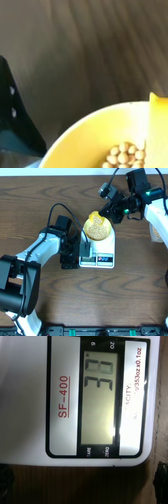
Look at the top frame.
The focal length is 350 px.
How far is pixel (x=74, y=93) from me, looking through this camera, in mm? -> It's roughly 301 mm from the lens.
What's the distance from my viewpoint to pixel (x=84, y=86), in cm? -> It's 30.0 cm away.
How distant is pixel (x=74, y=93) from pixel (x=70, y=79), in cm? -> About 1.4 cm, straight-line.
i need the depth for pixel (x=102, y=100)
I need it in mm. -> I'd say 289 mm.
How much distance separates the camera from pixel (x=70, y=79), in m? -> About 0.307 m from the camera.
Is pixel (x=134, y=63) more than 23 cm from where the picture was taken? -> Yes.
